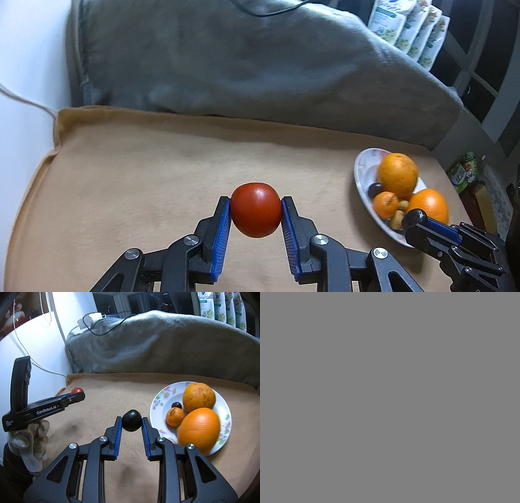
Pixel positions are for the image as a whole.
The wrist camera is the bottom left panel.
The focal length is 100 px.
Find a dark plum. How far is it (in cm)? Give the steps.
Pixel: (131, 422)
Edges: (131, 409), (131, 432)
Size in pixels = 432 - 409 = 23 px
True size ≈ 2.7 cm
Distance = focal length · true size / size in pixels = 100 · 2.7 / 23 = 11.7 cm
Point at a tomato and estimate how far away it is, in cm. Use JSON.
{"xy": [77, 390], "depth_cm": 18.9}
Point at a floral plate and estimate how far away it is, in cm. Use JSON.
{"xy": [160, 395], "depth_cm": 21.1}
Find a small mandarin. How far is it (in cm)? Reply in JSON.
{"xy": [175, 416], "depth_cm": 15.9}
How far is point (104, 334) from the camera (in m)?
0.252
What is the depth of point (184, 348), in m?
0.205
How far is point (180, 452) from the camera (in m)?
0.063
